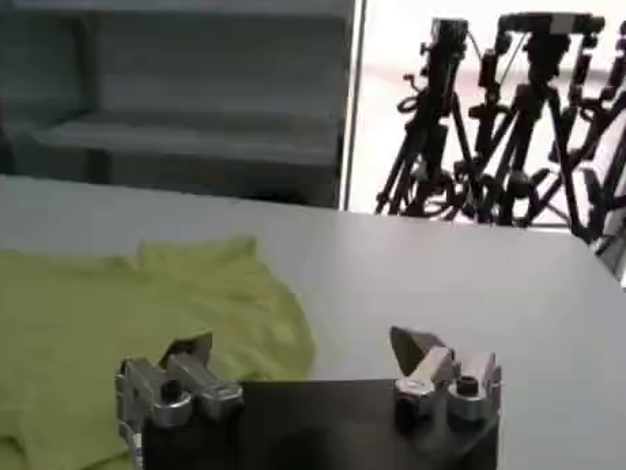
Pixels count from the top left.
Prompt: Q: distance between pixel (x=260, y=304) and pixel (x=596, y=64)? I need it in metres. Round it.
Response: 1.53

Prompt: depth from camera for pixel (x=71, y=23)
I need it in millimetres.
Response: 1442

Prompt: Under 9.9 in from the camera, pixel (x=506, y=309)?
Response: nope

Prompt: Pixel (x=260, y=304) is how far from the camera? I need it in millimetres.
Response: 474

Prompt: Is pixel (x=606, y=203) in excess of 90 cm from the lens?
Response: yep

